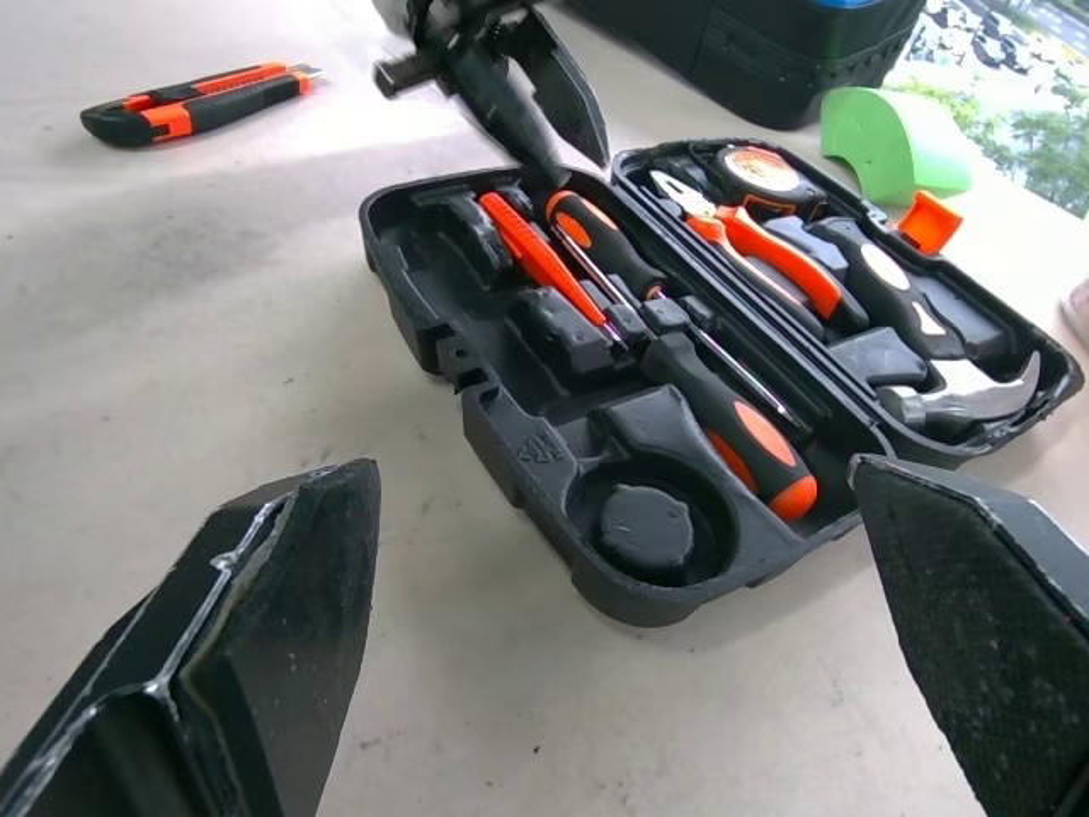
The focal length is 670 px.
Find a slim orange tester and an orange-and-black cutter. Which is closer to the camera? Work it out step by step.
Slim orange tester: pixel (531, 252), depth ≈ 31.2 cm
Orange-and-black cutter: pixel (196, 101), depth ≈ 37.5 cm
Comparison: 31.2 < 37.5
Closer: slim orange tester
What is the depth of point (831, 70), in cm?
45.7
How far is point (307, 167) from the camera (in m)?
0.37
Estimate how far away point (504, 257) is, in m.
0.31
